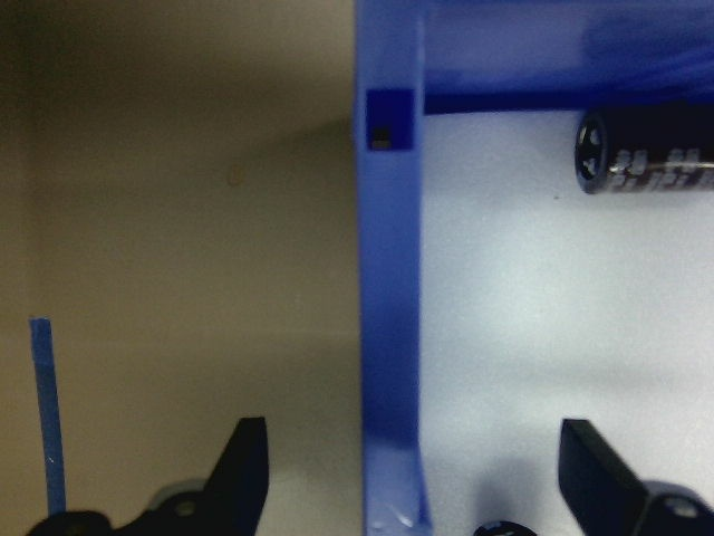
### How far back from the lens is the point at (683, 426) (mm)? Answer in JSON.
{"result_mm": 242}

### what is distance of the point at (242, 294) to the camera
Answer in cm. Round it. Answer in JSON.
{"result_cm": 24}

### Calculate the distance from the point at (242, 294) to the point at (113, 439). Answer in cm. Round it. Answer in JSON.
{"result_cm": 10}

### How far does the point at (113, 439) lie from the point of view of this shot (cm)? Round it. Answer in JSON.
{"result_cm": 26}

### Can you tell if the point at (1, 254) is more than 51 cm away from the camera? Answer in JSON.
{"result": false}

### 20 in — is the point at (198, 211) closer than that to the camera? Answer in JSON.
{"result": true}

